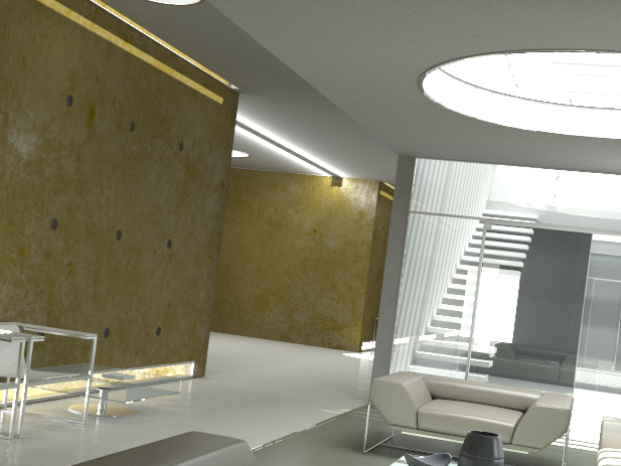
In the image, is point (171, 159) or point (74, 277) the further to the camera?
point (171, 159)

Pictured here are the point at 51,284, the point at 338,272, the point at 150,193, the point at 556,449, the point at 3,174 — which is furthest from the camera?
the point at 338,272

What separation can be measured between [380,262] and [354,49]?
12.4 metres

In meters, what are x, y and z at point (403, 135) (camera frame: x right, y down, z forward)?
(0.87, -0.91, 8.34)

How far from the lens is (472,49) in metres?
5.21

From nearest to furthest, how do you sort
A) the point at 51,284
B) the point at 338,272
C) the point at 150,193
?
1. the point at 51,284
2. the point at 150,193
3. the point at 338,272

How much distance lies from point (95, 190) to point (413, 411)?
336cm

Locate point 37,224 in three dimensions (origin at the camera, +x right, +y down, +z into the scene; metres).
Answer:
(-2.12, -0.06, 7.11)

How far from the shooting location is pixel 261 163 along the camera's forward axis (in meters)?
16.8

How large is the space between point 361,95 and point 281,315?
1094cm

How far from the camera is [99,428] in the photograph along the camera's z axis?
6.52 m

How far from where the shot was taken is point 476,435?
4911mm

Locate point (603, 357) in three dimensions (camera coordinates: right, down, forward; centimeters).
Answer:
(293, 124, 872)

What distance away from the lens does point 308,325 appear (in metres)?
17.2

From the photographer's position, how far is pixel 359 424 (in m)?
8.09

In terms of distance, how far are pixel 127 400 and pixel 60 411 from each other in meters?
0.67

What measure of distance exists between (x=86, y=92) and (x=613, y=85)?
4220mm

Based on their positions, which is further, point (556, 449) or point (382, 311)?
point (382, 311)

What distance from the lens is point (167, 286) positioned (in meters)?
9.26

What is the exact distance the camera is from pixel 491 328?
9093 millimetres

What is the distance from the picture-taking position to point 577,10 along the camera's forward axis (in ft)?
14.1

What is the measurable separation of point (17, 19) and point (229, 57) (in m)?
2.52

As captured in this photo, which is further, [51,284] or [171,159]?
[171,159]
